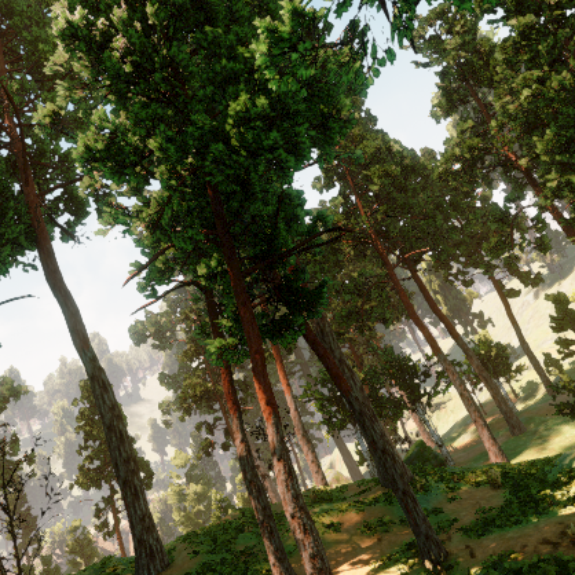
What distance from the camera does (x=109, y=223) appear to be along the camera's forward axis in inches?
446

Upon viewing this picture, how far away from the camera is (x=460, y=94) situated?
133ft

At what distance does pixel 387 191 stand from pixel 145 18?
30.8 metres

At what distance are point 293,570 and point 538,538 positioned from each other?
26.3ft

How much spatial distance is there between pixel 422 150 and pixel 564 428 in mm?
30866

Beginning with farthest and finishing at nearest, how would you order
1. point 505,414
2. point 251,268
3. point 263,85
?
point 505,414 → point 251,268 → point 263,85

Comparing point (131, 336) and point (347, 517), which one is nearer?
point (347, 517)

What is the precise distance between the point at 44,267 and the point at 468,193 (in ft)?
124

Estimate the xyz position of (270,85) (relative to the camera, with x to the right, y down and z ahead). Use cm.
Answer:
(-33, -341, 723)

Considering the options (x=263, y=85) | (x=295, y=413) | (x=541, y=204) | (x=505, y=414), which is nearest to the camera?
(x=263, y=85)

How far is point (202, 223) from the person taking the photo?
1586 cm

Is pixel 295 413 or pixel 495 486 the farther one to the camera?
pixel 295 413

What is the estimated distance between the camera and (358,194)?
42572 mm

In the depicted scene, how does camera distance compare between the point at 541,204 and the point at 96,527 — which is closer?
the point at 541,204

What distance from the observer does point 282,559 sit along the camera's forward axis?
16.5 metres

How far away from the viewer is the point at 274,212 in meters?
17.3

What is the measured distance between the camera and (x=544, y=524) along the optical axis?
14811mm

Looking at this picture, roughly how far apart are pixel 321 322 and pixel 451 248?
85.1ft

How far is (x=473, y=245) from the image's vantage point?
49.5m

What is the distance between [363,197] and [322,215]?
24370 millimetres

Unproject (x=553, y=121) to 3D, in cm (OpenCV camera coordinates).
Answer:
(1650, -1062, 2958)

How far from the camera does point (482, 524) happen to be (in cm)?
1685

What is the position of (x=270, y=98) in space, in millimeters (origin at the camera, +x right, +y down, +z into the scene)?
(-514, -5012, 11340)
